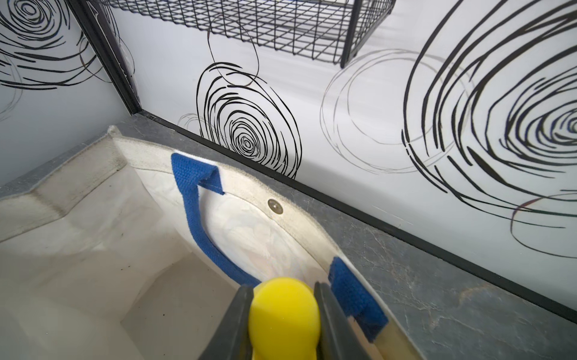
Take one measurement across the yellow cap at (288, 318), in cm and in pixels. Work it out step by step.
Actual size ≈ 2.6 cm
Edge pixels: (248, 318), (319, 318)
Size in pixels = 319 - 248 = 71 px
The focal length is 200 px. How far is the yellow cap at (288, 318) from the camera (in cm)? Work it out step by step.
Depth = focal length * actual size / size in pixels = 200 * 2.6 / 71 = 7.3 cm
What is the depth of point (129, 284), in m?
0.25
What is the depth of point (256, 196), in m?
0.16
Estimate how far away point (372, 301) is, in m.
0.10
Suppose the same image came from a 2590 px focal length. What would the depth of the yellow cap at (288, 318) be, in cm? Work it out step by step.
Depth = focal length * actual size / size in pixels = 2590 * 2.6 / 71 = 94.8 cm
